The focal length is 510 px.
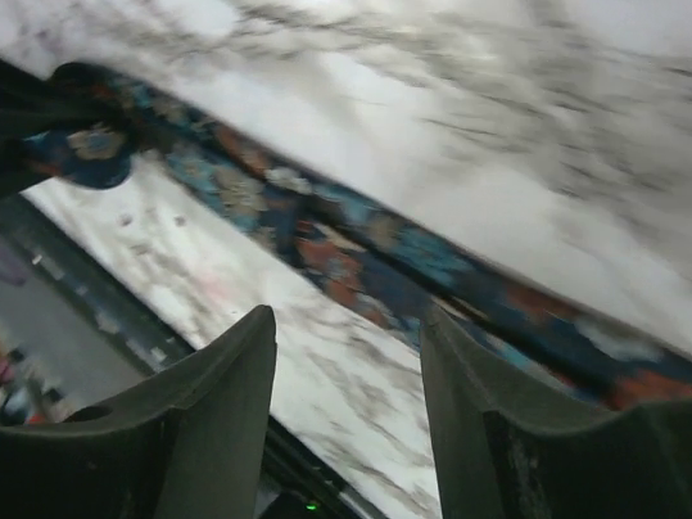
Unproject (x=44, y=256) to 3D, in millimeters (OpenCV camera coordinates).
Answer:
(-344, -4, 585)

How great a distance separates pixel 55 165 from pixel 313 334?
17.8cm

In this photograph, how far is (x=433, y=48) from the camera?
0.570 ft

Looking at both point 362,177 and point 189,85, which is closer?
point 362,177

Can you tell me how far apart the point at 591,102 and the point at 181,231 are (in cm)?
28.1

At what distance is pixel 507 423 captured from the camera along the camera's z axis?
0.063 metres

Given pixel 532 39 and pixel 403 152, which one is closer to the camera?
pixel 532 39

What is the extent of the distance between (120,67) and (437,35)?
0.213 meters

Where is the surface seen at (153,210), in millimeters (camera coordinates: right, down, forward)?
(-138, -36, 365)

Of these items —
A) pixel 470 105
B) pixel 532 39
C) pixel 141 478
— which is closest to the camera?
pixel 141 478

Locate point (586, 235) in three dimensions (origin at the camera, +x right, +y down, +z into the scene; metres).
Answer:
(0.085, -0.008, 0.173)

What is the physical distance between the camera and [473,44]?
164 millimetres

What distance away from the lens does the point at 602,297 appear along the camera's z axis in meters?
0.181

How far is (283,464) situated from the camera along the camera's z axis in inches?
17.37

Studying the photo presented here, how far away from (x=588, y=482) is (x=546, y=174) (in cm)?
14.6

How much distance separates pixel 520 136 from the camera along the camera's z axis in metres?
0.170

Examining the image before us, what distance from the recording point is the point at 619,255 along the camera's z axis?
16.9cm

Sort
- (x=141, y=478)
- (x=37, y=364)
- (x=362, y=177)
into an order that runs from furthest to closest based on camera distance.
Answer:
(x=37, y=364)
(x=362, y=177)
(x=141, y=478)

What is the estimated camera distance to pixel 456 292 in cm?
21.7

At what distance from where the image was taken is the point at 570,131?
159 mm

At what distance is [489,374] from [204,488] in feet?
0.172

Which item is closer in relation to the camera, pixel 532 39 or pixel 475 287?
pixel 532 39

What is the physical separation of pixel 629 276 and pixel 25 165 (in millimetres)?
312
